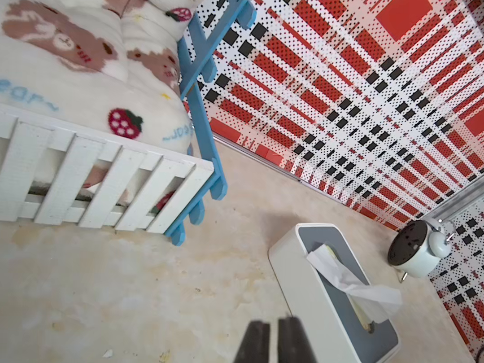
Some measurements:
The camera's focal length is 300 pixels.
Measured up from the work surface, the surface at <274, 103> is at 0.09 meters.
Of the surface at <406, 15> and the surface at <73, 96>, the surface at <73, 96> is lower.
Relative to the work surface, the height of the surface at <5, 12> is 0.10 meters.
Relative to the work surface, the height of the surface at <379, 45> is 0.28 meters.
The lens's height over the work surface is 0.27 meters.
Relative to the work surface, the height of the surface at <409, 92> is 0.26 meters.
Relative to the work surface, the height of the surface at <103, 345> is 0.00 meters.
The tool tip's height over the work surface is 0.19 meters.
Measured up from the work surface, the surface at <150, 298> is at 0.00 meters.
